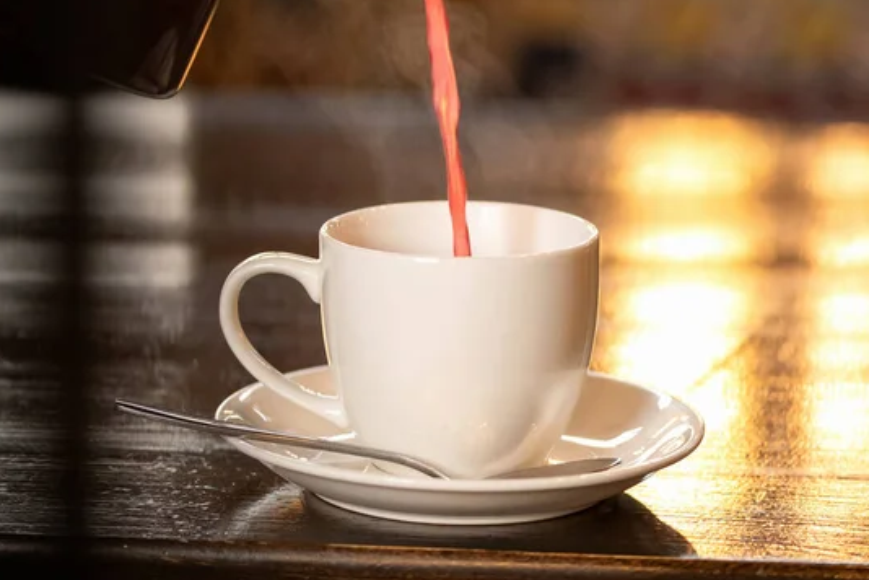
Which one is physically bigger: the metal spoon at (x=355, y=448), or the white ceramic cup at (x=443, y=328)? the metal spoon
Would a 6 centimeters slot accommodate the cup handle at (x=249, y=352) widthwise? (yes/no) yes
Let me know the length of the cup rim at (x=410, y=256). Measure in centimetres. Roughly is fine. about 8 centimeters
